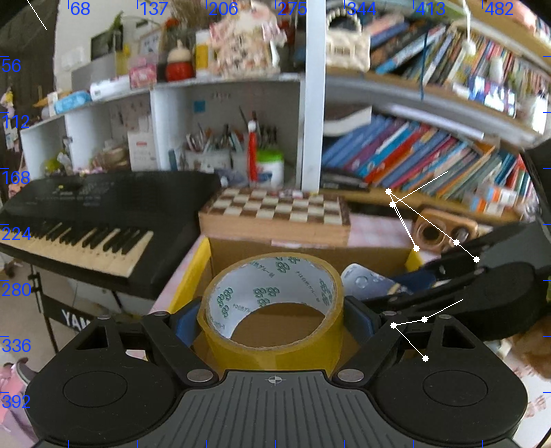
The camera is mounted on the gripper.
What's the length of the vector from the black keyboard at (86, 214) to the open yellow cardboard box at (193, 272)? 47.5 centimeters
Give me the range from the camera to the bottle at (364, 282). 19.2 centimeters
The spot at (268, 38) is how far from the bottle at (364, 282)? 48.1 centimeters
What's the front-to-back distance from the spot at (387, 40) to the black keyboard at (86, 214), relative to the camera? 7.3 centimeters
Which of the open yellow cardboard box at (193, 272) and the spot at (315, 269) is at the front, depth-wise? the spot at (315, 269)
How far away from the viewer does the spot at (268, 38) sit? 39.6 centimeters
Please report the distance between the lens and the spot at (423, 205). 45.0 centimeters
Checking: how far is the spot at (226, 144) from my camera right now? 72.2 centimeters
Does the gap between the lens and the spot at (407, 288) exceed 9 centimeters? yes
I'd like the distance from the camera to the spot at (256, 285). 16.3 centimeters
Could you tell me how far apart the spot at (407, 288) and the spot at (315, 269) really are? 9.1 centimeters
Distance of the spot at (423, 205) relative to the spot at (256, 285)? 42.9 centimeters
